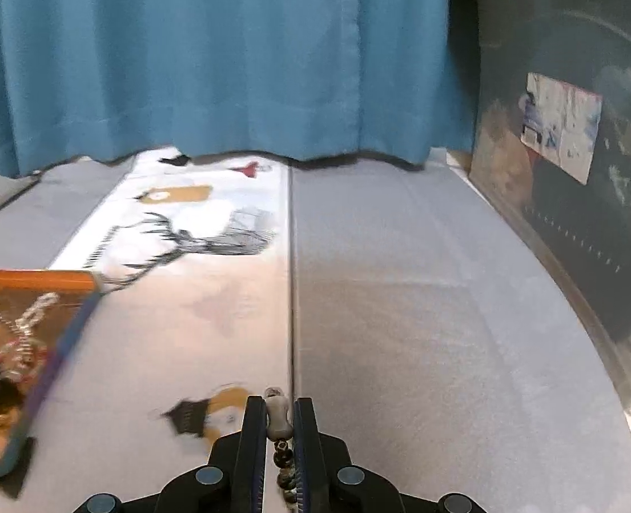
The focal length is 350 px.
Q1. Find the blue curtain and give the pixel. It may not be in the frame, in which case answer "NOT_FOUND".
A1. (x=190, y=41)

